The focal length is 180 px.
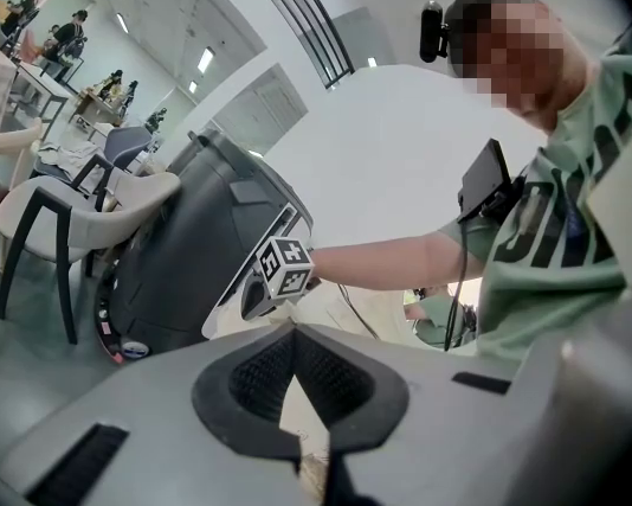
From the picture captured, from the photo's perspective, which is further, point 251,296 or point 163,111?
point 163,111

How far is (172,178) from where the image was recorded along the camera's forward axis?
0.49m

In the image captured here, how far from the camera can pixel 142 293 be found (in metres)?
0.47

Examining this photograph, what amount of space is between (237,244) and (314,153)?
134.7 cm

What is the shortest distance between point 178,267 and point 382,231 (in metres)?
0.98

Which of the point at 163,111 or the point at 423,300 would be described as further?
the point at 163,111

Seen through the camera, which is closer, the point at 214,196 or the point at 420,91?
the point at 214,196

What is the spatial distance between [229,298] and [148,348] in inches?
18.63

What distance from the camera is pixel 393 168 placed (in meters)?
1.10

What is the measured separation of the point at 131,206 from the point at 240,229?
1.207 feet

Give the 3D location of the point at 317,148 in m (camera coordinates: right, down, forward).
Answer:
(0.037, -1.010, 1.577)

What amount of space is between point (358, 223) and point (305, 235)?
0.36 m

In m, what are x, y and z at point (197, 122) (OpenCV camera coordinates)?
(-1.196, -1.333, 1.311)

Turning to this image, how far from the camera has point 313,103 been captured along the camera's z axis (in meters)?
2.00

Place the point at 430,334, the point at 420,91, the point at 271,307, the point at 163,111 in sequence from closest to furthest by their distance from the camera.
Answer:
1. the point at 271,307
2. the point at 430,334
3. the point at 420,91
4. the point at 163,111

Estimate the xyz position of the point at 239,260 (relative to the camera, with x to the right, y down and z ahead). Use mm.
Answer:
(-306, 33, 682)

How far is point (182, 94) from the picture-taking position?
3.31 m

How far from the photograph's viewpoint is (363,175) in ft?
3.92

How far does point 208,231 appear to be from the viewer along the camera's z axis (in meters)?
0.55

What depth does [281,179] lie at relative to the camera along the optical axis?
684 millimetres

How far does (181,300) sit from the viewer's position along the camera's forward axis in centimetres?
58.8

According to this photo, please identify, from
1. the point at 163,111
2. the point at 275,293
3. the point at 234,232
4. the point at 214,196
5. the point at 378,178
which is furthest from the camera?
the point at 163,111

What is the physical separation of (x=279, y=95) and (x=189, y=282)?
2.84 meters
